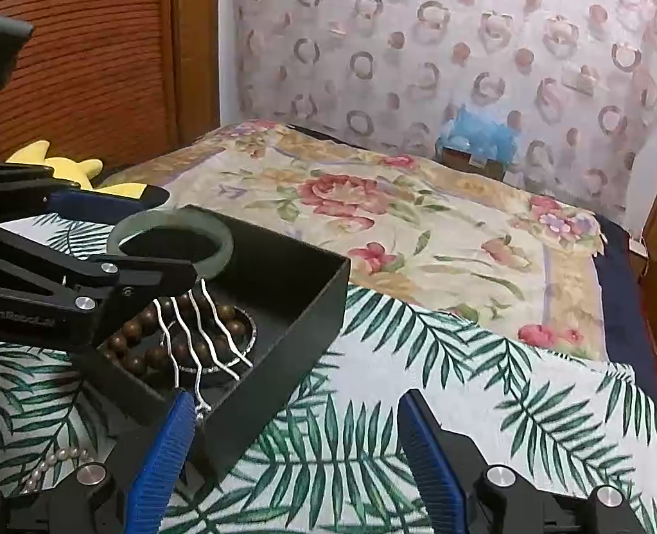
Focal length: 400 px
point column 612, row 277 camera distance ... 0.88 m.
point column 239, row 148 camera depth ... 1.26 m.
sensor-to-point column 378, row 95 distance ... 1.90 m.
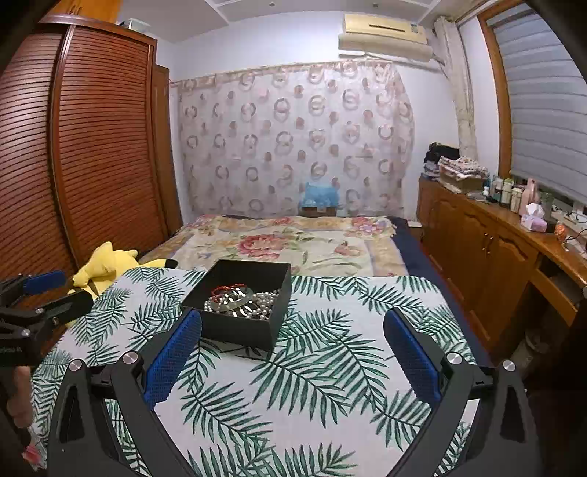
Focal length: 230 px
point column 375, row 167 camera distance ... 1.90 m.
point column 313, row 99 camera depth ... 1.73 m.
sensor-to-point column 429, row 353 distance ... 0.07 m.
